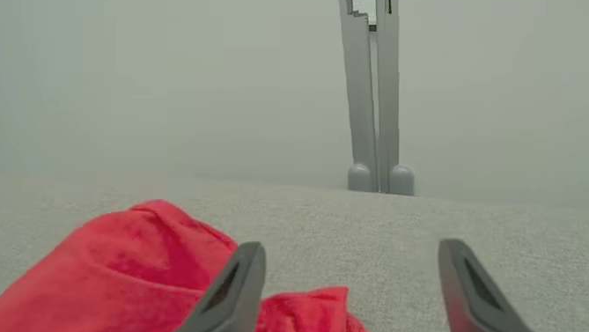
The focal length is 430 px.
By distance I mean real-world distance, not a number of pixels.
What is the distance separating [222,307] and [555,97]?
2.001ft

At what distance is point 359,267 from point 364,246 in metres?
0.025

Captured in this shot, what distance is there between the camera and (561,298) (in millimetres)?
242

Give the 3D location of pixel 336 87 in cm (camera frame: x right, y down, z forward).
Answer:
(6.6, -11.8, 67.6)

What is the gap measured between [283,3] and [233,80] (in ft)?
0.492

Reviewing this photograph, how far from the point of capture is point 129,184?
477mm

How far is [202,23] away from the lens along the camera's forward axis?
71.0 cm

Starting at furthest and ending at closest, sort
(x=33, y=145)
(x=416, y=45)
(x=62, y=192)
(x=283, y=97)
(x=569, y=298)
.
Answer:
(x=33, y=145)
(x=283, y=97)
(x=416, y=45)
(x=62, y=192)
(x=569, y=298)

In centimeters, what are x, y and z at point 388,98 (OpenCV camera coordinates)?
(14.2, -10.0, 65.6)

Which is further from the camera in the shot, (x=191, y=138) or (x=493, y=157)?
(x=191, y=138)

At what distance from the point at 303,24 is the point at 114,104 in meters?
0.407

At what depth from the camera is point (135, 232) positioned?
210mm

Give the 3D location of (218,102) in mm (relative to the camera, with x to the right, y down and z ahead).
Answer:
(-126, -105, 767)

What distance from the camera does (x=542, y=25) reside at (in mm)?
533

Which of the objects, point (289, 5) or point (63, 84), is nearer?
point (289, 5)

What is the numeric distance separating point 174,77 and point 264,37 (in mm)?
188

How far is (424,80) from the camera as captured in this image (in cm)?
62.2

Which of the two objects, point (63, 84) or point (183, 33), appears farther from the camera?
point (63, 84)

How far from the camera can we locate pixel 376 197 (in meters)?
0.396

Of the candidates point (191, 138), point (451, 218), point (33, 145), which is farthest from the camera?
point (33, 145)

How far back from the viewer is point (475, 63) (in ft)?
1.918

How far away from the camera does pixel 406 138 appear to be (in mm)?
671

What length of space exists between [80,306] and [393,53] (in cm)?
54.2
